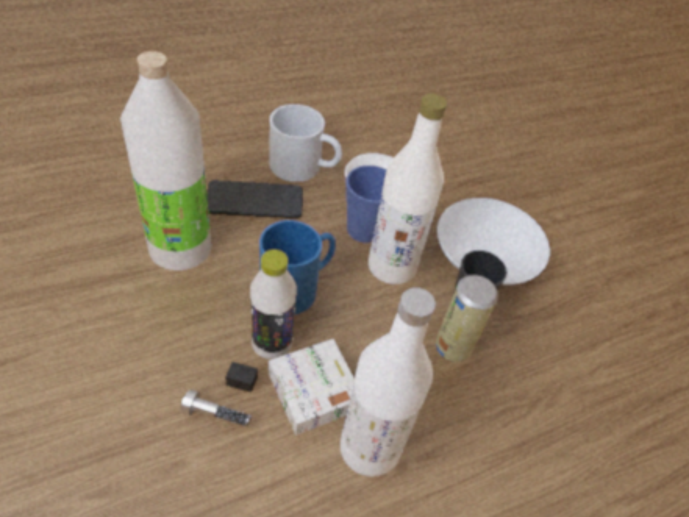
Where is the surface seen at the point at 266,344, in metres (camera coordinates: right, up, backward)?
(-0.099, -0.111, -0.798)

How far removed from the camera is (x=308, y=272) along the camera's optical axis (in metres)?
0.813

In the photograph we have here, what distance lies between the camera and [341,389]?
76.7 centimetres

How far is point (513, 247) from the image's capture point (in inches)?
39.27

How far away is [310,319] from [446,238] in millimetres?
263

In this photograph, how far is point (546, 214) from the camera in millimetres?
1065

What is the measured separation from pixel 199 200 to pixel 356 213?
0.229 metres

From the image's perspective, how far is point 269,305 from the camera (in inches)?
28.87

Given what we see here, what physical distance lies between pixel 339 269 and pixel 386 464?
32.1 centimetres

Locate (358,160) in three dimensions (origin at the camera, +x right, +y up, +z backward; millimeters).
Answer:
(25, 170, -1072)

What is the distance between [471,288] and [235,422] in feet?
1.084

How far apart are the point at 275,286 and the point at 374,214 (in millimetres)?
250

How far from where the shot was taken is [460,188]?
108.5 centimetres

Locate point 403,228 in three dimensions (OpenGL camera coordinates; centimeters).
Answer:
(8.1, 4.0, -83.7)

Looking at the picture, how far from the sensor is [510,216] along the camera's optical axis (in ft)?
3.322

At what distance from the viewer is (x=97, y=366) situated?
31.26 inches

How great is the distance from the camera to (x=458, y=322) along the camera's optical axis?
0.782 m

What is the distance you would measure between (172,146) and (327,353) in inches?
12.42
